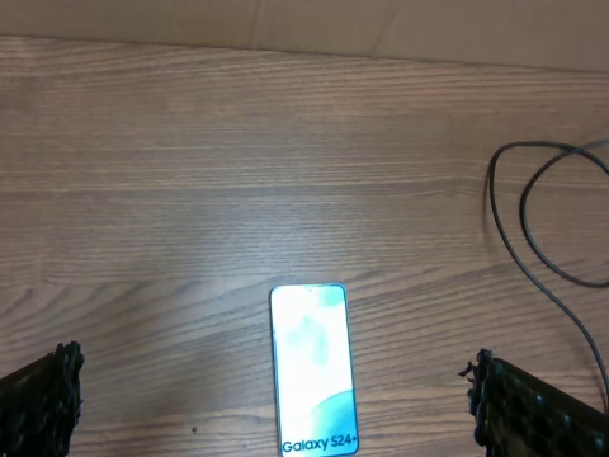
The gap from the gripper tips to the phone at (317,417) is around 317 millimetres.
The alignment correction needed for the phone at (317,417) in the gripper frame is 35 millimetres to the right and 249 millimetres down.
